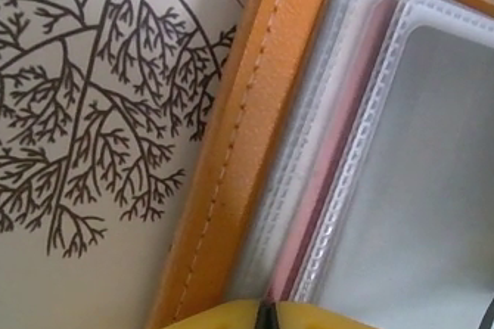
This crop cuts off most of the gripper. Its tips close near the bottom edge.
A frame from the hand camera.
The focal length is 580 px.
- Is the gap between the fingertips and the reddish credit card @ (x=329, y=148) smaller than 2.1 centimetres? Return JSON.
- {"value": false}
